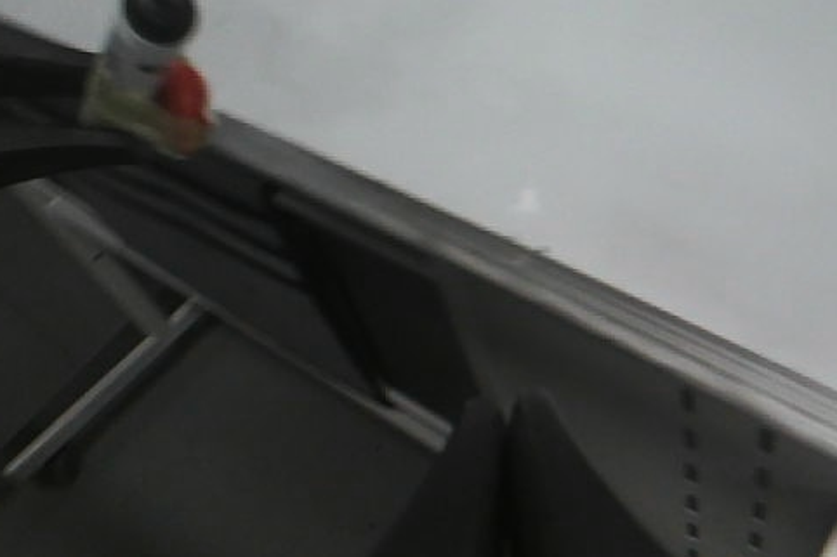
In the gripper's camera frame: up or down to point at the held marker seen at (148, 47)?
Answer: up
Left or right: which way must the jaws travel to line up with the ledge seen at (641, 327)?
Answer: right
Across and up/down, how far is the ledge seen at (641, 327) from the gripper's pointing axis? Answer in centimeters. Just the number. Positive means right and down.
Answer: [4.6, 6.2]
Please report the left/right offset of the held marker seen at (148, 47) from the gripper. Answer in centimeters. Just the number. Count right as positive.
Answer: -8.1
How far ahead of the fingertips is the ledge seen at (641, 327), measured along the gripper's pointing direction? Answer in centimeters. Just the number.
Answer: 16.1
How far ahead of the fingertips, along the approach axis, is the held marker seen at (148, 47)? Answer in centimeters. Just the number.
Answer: 9.9
